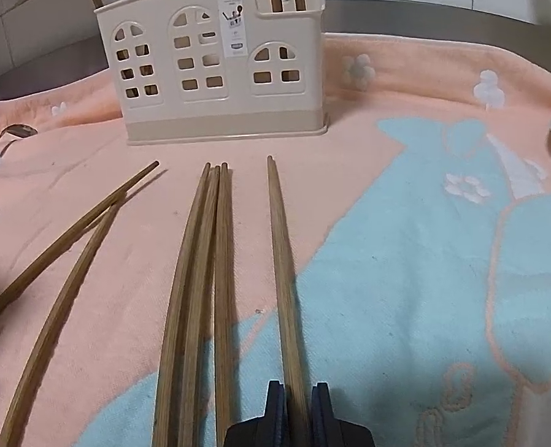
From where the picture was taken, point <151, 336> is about 153 millimeters away.
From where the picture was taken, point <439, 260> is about 173 millimeters away.
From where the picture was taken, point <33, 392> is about 130 millimeters away.
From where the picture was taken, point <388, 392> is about 119 millimeters away.
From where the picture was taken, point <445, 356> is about 127 millimeters away.
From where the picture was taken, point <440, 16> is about 335 millimeters away.
